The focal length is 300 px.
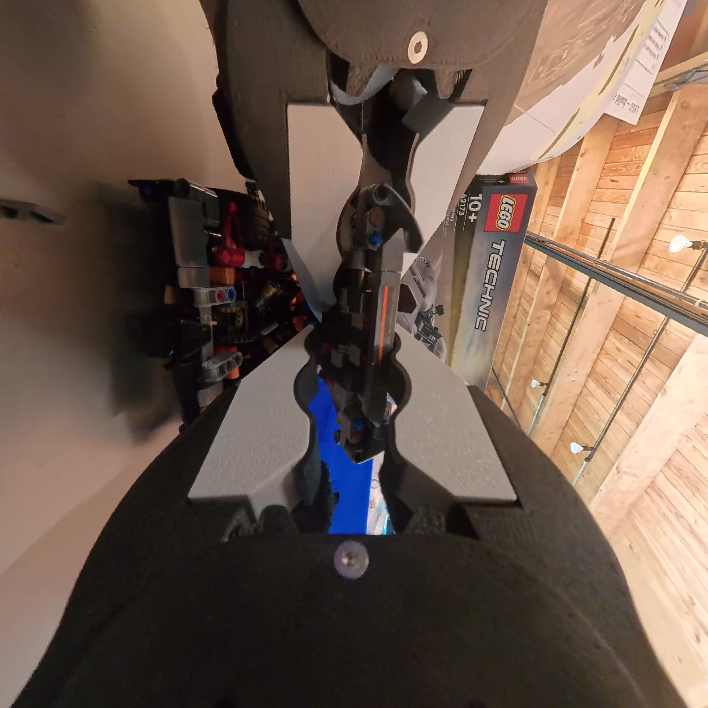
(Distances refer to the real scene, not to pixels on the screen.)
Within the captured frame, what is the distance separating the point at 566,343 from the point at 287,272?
4794 millimetres

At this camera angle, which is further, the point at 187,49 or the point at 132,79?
the point at 187,49

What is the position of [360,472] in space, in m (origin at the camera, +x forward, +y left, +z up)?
(0.261, -0.006, -0.104)

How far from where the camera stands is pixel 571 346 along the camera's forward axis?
3440 millimetres

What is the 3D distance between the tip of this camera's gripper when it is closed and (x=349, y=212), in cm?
5.5

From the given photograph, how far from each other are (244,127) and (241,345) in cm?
10.6

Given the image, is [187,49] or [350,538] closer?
[350,538]

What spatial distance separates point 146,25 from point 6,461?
0.580 feet

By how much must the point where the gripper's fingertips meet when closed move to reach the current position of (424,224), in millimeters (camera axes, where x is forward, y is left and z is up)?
(-22, -31, 42)

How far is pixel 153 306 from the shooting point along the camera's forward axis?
0.141m

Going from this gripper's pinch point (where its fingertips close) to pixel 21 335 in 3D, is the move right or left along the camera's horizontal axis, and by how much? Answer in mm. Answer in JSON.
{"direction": "left", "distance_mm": 103}

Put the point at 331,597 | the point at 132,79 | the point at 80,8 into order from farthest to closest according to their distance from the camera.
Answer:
the point at 132,79
the point at 80,8
the point at 331,597

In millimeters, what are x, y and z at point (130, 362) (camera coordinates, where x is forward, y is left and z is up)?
(131, 98, -4)

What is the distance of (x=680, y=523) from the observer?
2.329 meters

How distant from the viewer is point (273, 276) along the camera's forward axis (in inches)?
6.62

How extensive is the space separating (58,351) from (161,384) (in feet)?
0.163

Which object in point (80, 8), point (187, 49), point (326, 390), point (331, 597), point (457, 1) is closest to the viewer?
point (331, 597)

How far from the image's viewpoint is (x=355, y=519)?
234 millimetres

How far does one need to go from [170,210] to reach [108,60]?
0.067 metres

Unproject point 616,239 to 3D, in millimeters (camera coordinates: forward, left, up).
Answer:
(2836, -2508, 1093)

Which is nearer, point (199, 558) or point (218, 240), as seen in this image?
point (199, 558)

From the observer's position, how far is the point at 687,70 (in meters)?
2.110

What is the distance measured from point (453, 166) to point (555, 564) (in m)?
0.126

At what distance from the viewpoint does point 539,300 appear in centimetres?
443.3

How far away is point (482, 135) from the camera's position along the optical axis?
0.109 m

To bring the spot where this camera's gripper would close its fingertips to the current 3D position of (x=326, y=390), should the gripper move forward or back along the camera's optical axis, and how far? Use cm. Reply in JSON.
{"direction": "forward", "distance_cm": 11.7}

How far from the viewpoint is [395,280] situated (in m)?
0.107
